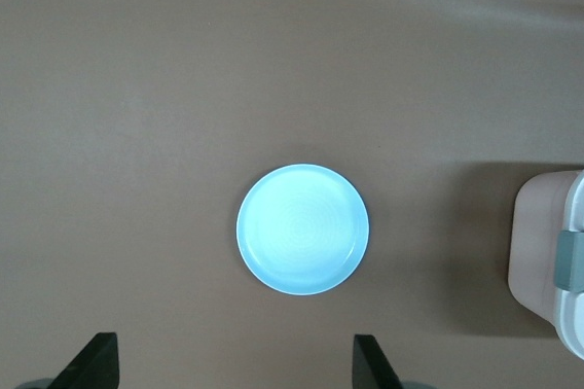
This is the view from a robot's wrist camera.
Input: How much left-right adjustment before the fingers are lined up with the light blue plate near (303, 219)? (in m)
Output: Roughly 0.072 m to the right.
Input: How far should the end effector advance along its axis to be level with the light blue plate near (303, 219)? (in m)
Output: About 0.412 m, forward only.
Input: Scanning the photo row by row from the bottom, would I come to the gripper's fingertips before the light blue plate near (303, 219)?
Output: Yes.
